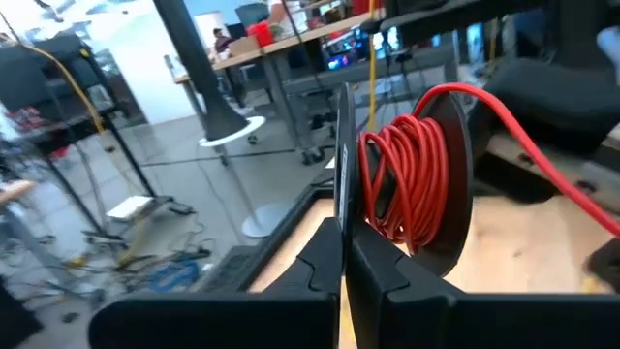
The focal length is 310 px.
Q: Is pixel [54, 99] or the black reel at [459, 194] the nearer one?
A: the black reel at [459, 194]
Q: Distance from pixel [593, 33] to the black reel at [459, 194] (cm)?
A: 36 cm
Q: What's the depth of pixel [593, 33] in this frame (cm)?
A: 32 cm
Q: How far back from the lens is pixel [421, 203] (cm)?
A: 11 cm
